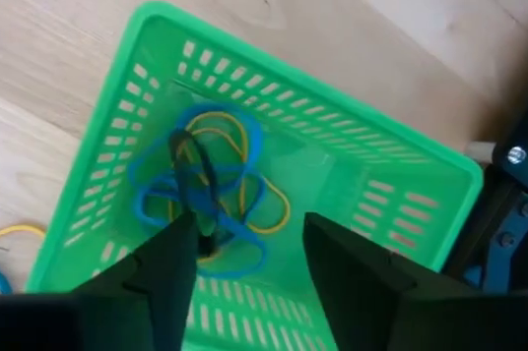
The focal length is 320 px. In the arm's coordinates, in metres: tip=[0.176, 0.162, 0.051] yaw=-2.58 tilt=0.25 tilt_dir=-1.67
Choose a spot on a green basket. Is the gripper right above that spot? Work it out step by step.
Green basket: at (304, 174)
Spot straight below the gripper: (227, 190)
Gap right in the image ≈ 0.044 m
Gap up in the image ≈ 0.006 m
Image right, in the arm's axes = (cos(yaw), sin(yaw)) = (cos(-2.58), sin(-2.58)) = (-0.846, -0.533)
Image up, in the arm's axes = (-sin(yaw), cos(yaw)) = (0.533, -0.846)
Move = gap right × image right + gap up × image up = 0.044 × (-0.846, -0.533) + 0.006 × (0.533, -0.846) = (-0.034, -0.029) m
Goal = tip + move = (0.176, 0.162) + (-0.034, -0.029) = (0.142, 0.133) m
Distance to move = √((-0.034)² + (-0.029)²) = 0.045 m
Lined up (within 0.02 m)? 0.045 ≥ 0.02, so no
